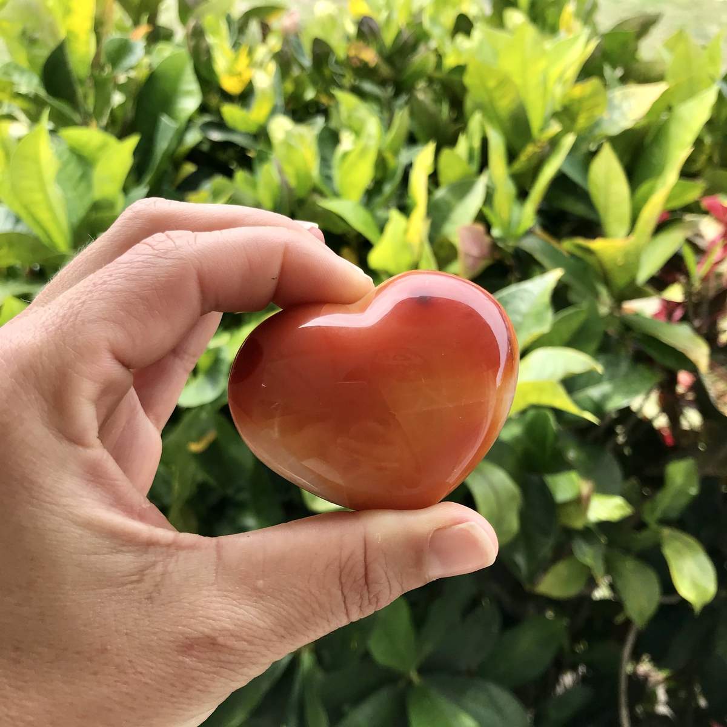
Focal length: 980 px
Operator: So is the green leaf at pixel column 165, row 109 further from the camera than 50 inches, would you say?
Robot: No.
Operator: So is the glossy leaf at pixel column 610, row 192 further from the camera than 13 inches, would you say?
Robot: Yes.
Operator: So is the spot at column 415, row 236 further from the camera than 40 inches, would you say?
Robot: No.
